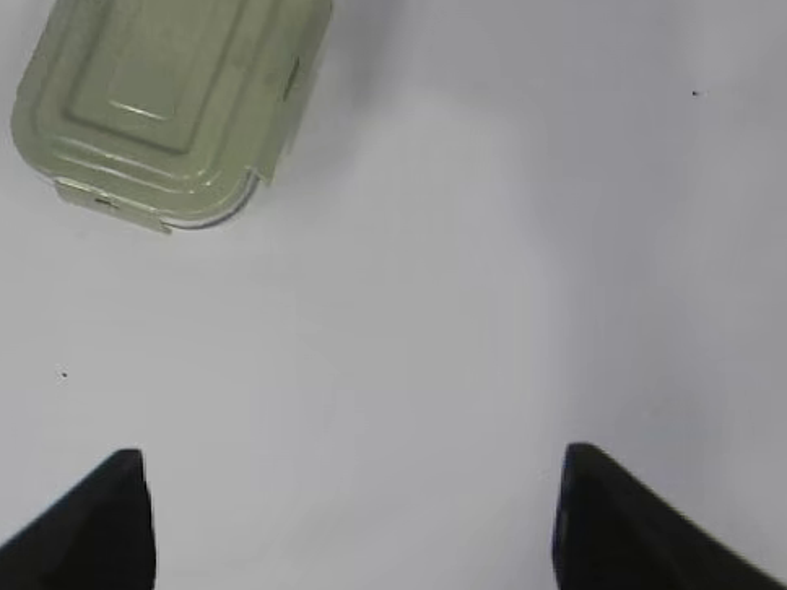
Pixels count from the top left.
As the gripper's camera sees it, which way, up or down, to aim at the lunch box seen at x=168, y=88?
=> Up.
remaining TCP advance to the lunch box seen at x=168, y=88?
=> ~231 millimeters.
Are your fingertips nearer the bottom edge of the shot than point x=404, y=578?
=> No.
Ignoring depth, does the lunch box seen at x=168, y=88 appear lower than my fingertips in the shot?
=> No.
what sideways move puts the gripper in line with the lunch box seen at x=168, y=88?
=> Left 67 millimeters.
